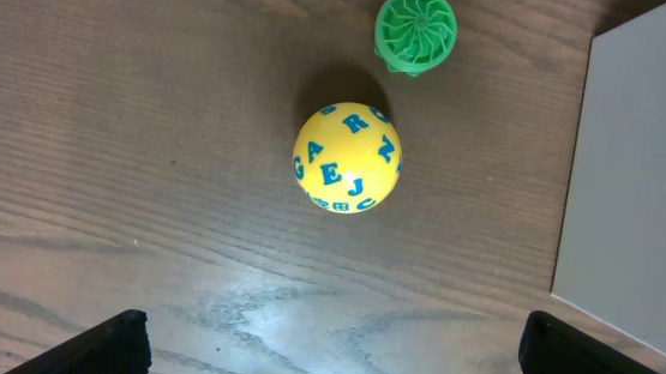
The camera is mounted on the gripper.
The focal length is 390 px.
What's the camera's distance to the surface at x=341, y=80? 0.270 metres
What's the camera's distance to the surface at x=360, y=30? 0.269 metres
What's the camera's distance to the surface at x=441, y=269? 0.278 metres
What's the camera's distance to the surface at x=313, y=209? 0.273 metres
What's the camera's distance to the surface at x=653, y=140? 0.210 metres
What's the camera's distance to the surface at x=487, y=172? 0.277 metres
